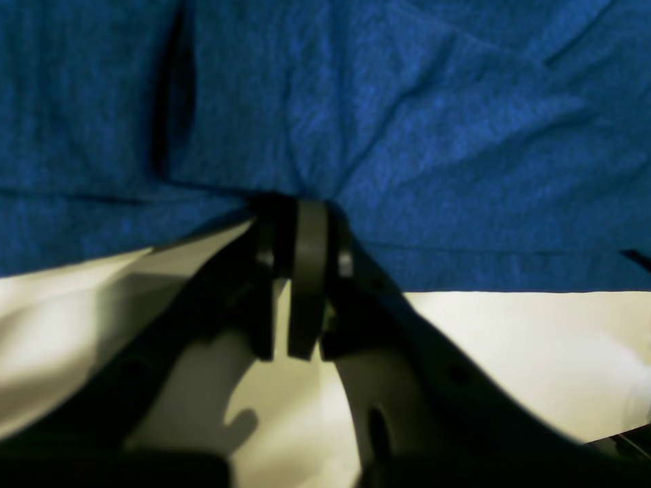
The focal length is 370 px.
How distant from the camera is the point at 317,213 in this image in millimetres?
100

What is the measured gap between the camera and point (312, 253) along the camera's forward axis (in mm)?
94

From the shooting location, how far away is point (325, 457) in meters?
0.155

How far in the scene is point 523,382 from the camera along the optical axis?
23.8 cm

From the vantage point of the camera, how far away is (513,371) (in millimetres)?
228

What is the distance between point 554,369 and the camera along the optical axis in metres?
0.259

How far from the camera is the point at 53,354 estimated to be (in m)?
0.094

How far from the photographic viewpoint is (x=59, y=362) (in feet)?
0.313

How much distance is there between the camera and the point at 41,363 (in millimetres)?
93

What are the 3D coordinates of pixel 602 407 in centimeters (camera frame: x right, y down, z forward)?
(23.1, 13.7, 32.4)
